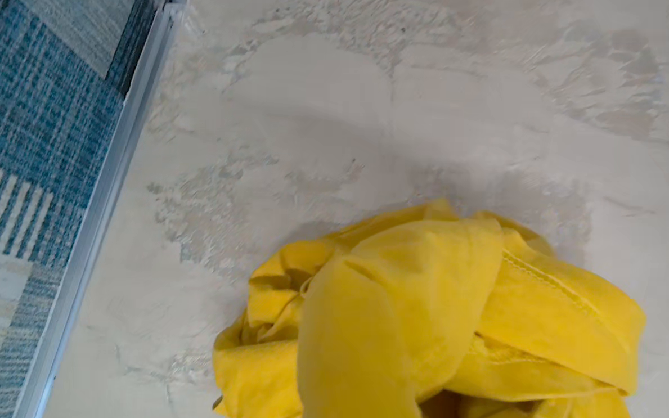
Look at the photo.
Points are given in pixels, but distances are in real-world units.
distance from the spot at column 466, row 79 to the spot at column 561, row 166 is roughly 11 cm
Measured from the camera, the spot at column 601, row 174 is 31 cm away.
The straight-line distance between the spot at column 203, row 167 and the spot at column 601, row 174 is 36 cm.
The distance of the spot at column 623, row 77 from the spot at column 484, row 337 is about 29 cm.
